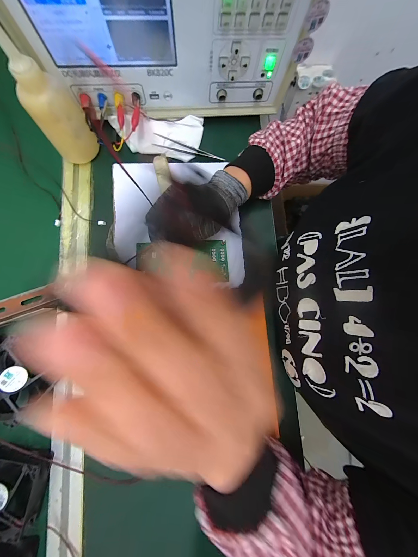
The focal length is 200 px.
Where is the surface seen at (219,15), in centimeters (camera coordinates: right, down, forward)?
(1.2, -30.3, 22.6)

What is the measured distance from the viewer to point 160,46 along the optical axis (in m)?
0.25

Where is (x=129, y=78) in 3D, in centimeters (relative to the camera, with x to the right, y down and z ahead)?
(-11.3, -28.5, 28.0)

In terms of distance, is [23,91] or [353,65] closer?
[23,91]

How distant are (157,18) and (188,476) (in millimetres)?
406

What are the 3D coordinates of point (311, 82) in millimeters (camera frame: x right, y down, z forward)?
(224, -430, 431)

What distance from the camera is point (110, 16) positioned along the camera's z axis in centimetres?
22.2

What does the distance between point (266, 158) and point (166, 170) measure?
0.15 metres

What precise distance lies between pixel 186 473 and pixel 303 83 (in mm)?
648

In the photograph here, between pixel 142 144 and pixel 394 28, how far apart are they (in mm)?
570

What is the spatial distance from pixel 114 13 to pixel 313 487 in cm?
55.2

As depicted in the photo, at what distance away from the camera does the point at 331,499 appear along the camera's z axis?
188 mm

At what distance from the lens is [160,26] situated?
0.23 metres

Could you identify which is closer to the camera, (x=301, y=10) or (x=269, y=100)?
(x=301, y=10)

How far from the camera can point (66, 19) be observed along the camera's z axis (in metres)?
0.22

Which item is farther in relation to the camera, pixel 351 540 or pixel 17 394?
pixel 17 394

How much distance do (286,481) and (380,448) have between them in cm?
8.6

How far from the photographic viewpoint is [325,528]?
6.87 inches

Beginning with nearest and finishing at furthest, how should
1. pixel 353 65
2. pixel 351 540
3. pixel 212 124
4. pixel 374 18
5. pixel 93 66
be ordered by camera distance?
pixel 351 540 → pixel 93 66 → pixel 212 124 → pixel 374 18 → pixel 353 65

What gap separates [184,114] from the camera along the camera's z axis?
330 mm

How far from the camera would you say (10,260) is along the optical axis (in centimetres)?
42.5

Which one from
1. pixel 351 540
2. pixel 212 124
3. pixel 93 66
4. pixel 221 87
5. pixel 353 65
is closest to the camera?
pixel 351 540

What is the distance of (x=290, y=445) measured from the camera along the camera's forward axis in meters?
0.26
